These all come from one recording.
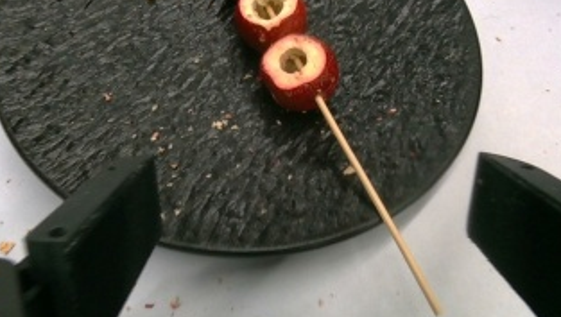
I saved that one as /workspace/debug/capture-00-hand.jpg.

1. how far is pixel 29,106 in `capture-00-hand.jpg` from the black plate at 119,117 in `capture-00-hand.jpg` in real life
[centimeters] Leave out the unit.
3.1
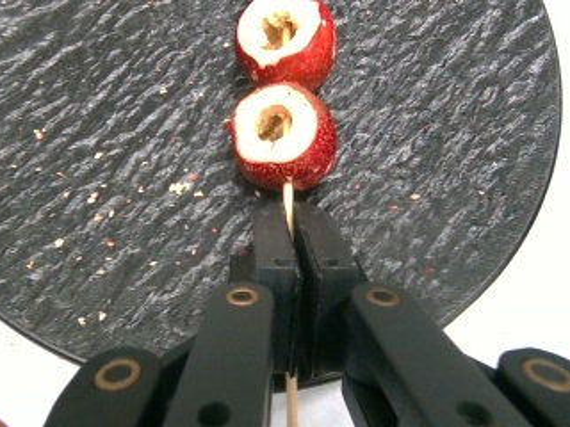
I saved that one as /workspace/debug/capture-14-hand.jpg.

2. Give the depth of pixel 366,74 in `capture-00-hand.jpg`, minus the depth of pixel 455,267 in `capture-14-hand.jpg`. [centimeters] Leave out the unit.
6.1
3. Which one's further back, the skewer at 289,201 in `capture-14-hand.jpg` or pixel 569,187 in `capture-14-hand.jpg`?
pixel 569,187 in `capture-14-hand.jpg`
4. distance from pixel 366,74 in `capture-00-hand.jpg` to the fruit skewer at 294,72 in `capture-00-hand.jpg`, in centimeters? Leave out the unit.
3.7
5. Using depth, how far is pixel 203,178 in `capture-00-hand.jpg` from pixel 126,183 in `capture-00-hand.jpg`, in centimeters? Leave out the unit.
6.3
